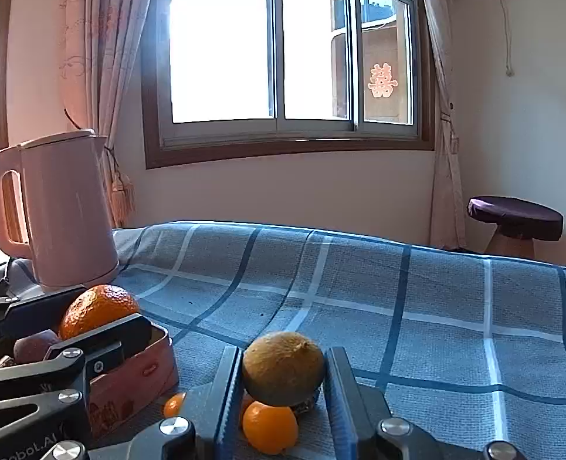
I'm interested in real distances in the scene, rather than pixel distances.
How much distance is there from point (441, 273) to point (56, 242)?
509 millimetres

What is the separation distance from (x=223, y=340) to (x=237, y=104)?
1.319 metres

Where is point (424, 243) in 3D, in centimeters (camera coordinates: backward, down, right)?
(-240.0, 7.9, 99.8)

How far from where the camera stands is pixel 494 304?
0.349 meters

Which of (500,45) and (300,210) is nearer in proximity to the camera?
(300,210)

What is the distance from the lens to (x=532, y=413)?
21.2 centimetres

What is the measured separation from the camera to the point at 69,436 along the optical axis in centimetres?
8.2

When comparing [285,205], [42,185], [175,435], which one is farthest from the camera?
[285,205]

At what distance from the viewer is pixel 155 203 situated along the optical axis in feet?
4.101

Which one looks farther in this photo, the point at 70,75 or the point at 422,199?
the point at 422,199

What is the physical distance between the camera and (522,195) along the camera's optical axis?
6.750ft

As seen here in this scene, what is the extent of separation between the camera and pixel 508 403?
224mm

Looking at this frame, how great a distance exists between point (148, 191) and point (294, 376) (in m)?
1.235

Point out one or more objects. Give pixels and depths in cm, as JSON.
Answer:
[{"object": "tin", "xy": [136, 382], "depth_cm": 24.4}, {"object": "brown kiwi", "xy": [282, 367], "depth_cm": 10.4}, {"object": "blue checked tablecloth", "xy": [451, 328], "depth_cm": 34.5}]

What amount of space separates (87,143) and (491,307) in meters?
0.558

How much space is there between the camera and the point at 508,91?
1.975m

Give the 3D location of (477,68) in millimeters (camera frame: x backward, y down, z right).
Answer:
(-2105, -1178, 1363)

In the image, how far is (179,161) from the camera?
4.180 ft
